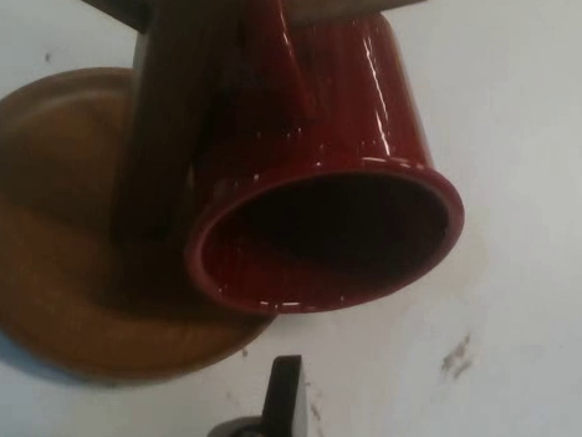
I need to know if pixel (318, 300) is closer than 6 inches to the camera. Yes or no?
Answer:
No.
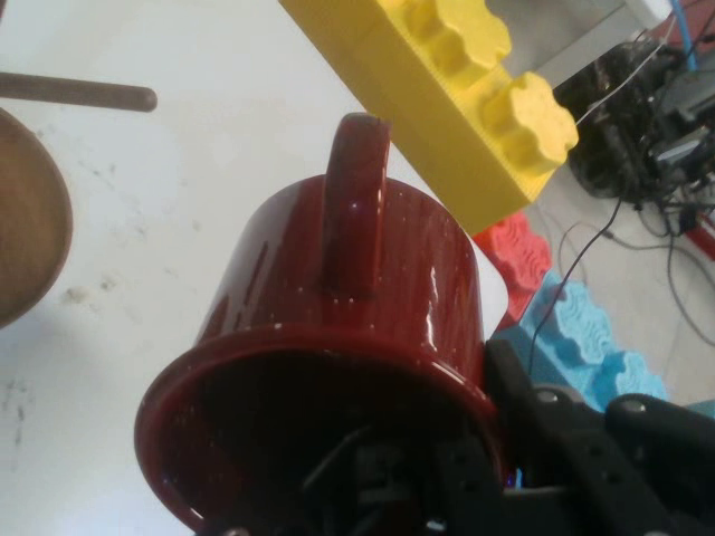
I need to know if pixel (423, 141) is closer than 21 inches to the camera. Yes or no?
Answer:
No.
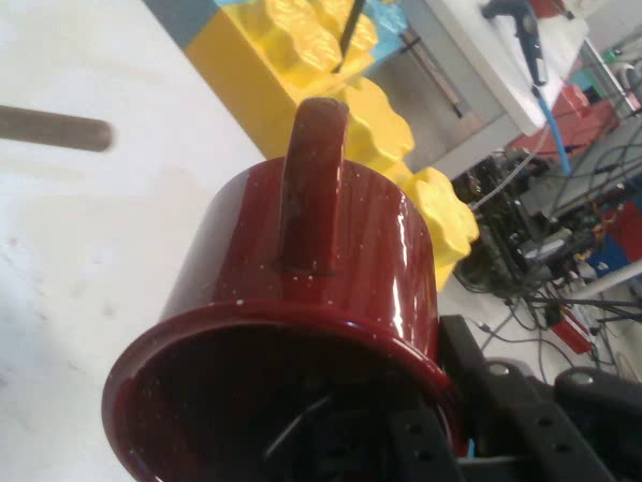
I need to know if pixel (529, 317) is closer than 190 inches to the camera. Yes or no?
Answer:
Yes.
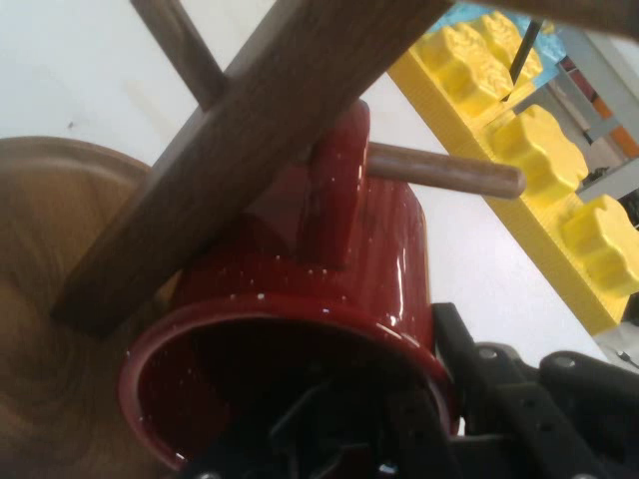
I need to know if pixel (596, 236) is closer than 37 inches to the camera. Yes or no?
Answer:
Yes.
